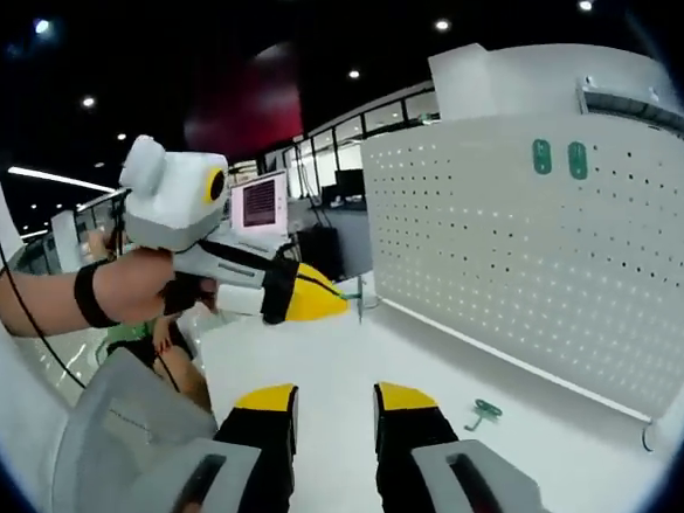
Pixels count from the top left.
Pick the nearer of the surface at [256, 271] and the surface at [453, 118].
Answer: The surface at [256, 271].
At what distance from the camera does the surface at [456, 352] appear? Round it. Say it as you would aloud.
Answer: Thirty-seven centimetres.
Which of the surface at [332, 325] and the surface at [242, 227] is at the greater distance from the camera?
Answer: The surface at [242, 227].
